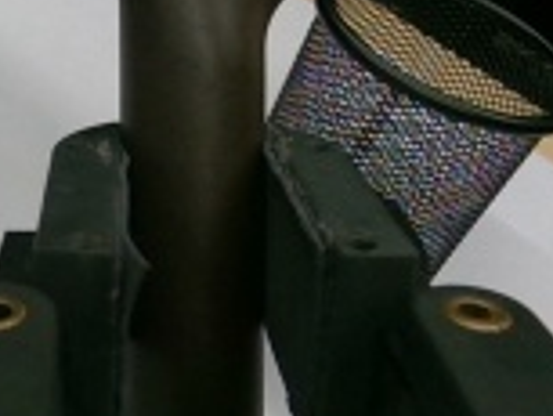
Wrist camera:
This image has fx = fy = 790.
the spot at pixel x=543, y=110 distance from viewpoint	0.276 m.
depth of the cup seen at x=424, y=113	0.236 m.
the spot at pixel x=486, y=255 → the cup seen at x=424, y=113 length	0.139 m.
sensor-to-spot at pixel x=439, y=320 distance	0.068 m.
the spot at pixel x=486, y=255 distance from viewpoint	0.359 m.
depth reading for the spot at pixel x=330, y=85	0.251 m.
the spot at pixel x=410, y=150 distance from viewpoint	0.245 m.
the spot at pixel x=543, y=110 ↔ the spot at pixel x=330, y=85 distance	0.074 m.
